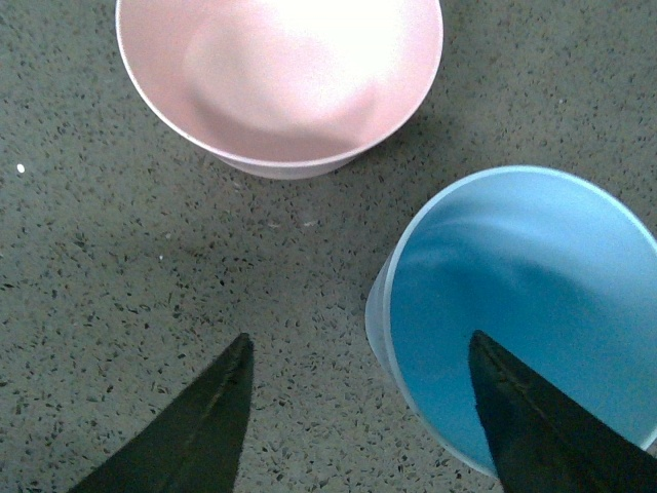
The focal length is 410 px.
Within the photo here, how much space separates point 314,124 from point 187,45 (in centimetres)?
6.5

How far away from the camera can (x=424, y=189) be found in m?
0.190

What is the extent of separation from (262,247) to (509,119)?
0.137 meters

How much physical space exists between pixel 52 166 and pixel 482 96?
0.204 m

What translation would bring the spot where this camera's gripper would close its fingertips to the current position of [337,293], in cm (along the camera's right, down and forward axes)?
(-0.4, -0.4, 7.7)

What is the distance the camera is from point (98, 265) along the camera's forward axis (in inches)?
6.71

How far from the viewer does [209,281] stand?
17.3cm

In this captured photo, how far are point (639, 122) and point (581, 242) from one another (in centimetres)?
14.1

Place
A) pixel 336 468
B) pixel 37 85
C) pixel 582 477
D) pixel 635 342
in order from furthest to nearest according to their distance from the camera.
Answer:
pixel 37 85
pixel 336 468
pixel 635 342
pixel 582 477

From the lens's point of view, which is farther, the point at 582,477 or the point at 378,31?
the point at 378,31

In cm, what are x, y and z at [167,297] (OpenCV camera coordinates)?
(-6.7, 1.9, 17.0)

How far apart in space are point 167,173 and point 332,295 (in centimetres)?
9.1

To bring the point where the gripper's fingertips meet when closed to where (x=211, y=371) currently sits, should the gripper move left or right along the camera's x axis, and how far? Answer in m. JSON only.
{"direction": "left", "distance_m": 0.031}

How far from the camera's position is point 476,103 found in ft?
0.664

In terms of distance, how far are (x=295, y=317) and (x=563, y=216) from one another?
0.107 m

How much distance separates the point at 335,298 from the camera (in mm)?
177

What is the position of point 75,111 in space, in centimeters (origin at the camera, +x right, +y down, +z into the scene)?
(-11.5, -6.3, 18.3)

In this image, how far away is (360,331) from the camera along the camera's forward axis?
175 millimetres

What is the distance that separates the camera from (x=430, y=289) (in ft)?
0.588

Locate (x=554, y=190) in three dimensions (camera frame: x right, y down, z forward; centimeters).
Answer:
(6.1, -1.6, 11.0)

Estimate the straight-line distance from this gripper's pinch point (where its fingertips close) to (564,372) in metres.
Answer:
0.072

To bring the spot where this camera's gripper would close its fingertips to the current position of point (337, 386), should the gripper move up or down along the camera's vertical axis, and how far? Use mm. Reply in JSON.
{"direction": "down", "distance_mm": 34}

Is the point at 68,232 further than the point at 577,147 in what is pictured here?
No

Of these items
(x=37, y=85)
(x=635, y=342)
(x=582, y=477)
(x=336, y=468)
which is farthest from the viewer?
(x=37, y=85)

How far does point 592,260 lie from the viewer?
4.62 inches

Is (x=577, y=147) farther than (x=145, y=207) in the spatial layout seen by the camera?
Yes

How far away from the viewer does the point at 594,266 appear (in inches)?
4.63
